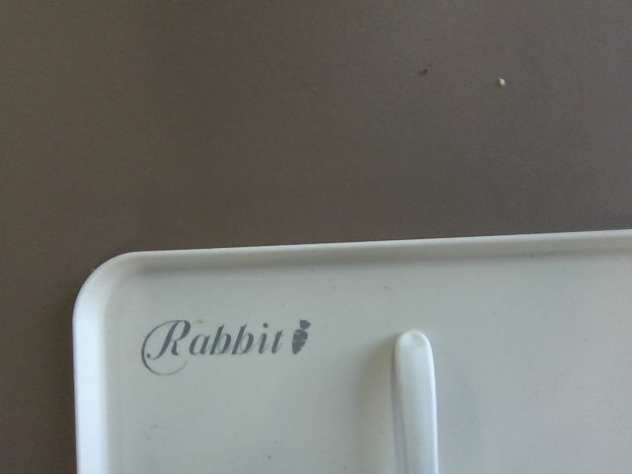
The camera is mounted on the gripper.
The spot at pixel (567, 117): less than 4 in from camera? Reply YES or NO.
NO.

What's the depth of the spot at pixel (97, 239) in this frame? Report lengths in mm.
242 mm.

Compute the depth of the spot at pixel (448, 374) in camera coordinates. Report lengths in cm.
21.7 cm.

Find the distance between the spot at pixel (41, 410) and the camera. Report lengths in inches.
9.5 in.

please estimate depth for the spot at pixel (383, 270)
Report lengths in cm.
22.3 cm.

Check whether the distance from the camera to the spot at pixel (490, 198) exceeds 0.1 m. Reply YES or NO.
YES.

